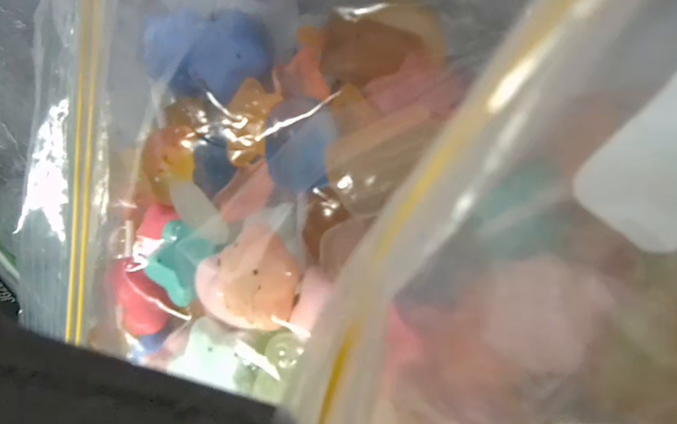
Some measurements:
Compute the norm of the vector from pixel <111, 187> to pixel <368, 235>.
A: 2.8 centimetres B: 19.8 centimetres C: 5.3 centimetres D: 10.3 centimetres
D
Compute the norm of the vector from pixel <248, 201> to pixel <300, 290>.
A: 0.6 centimetres B: 2.7 centimetres C: 1.0 centimetres D: 1.6 centimetres
B
Compute the norm of the vector from pixel <32, 161> to pixel <237, 7>.
A: 6.4 centimetres B: 11.4 centimetres C: 3.6 centimetres
B
What's the camera depth reading for pixel <248, 201>?
A: 29.9 centimetres B: 14.7 centimetres
B
depth of pixel <111, 187>
A: 19.0 centimetres B: 36.8 centimetres C: 9.8 centimetres D: 71.0 centimetres
A
In this image, which is closer: pixel <32, 161> or pixel <300, 290>?
A: pixel <300, 290> B: pixel <32, 161>
A
